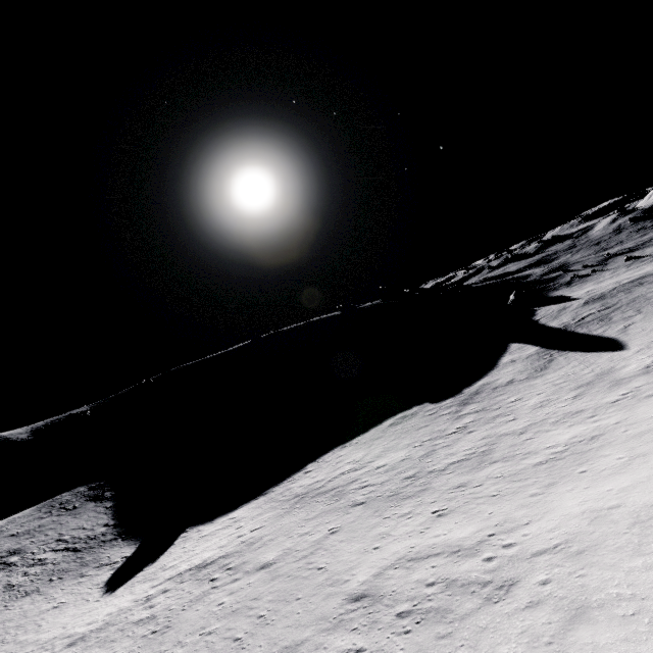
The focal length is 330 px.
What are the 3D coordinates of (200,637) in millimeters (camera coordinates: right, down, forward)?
(-5632, 13887, 14594)

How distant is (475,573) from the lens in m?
11.5

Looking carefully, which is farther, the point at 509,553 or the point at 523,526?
the point at 523,526

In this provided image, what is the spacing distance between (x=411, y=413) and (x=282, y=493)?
55.0ft

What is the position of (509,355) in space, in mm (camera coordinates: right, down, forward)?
(24699, 3922, 44031)

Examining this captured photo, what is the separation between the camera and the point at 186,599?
19.0 meters

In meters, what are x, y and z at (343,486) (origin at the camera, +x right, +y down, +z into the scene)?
(1.34, 12.73, 26.03)

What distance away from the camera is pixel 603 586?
876 centimetres

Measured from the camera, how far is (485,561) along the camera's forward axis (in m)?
11.9

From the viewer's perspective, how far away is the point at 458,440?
83.4 ft

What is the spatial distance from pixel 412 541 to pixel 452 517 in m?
2.23

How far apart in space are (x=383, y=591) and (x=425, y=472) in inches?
406

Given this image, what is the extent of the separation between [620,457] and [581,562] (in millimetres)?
7105

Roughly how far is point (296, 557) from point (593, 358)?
30794 millimetres

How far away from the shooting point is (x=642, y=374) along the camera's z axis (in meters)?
22.6

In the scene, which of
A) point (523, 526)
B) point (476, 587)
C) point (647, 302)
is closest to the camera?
point (476, 587)

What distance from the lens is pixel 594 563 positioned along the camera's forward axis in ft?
31.5

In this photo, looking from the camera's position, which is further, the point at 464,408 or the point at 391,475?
the point at 464,408

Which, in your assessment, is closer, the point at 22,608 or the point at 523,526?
the point at 523,526

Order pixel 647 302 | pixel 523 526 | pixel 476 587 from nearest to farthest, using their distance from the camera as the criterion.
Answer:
pixel 476 587 → pixel 523 526 → pixel 647 302

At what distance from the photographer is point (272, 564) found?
1842 centimetres

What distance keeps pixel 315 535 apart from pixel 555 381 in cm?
2482

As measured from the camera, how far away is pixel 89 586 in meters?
28.2
